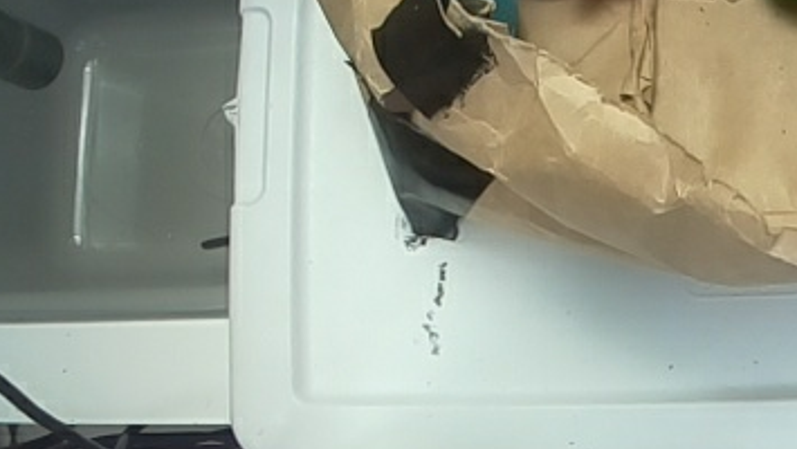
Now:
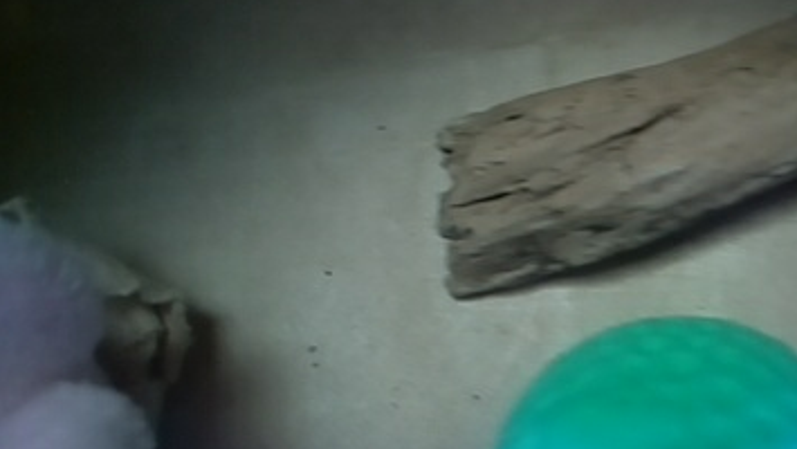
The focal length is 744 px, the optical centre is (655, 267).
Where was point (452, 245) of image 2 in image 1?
out of view
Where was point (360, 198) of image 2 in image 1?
out of view
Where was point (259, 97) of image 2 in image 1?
out of view
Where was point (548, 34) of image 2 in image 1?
out of view
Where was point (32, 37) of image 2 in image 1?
out of view
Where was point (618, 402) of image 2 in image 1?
out of view
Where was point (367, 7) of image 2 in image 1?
out of view
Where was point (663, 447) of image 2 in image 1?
out of view
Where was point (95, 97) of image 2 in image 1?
out of view
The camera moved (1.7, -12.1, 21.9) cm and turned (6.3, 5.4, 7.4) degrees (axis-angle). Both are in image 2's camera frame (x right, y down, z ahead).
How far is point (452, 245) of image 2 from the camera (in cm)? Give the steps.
Match in image 1: out of view, so can't triangulate
Depth by eye ≈ 9.0 cm
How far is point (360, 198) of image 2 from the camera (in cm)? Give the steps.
Match in image 1: out of view, so can't triangulate
Depth by eye ≈ 9.7 cm
